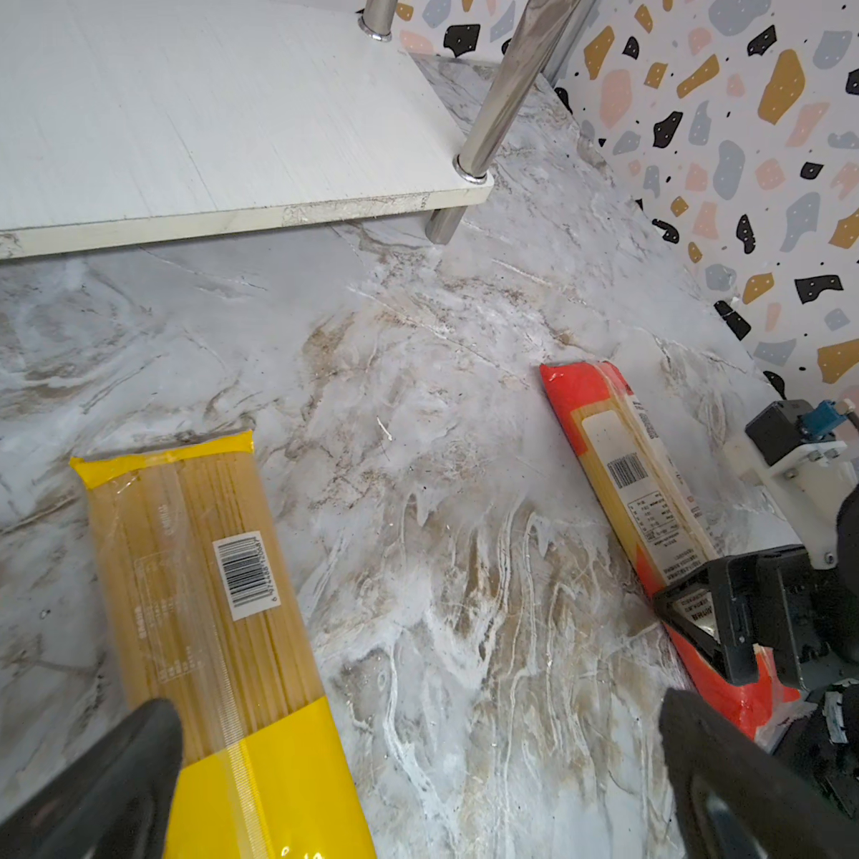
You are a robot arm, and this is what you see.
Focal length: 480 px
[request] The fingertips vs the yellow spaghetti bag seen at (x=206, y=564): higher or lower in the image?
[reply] The fingertips are lower in the image.
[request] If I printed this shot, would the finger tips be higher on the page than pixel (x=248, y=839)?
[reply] Yes.
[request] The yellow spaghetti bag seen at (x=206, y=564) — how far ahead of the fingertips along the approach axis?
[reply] Roughly 5.0 inches.
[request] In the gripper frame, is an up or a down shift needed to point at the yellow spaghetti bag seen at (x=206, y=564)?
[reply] Shift down.
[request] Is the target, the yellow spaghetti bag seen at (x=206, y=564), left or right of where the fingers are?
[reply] That's left.
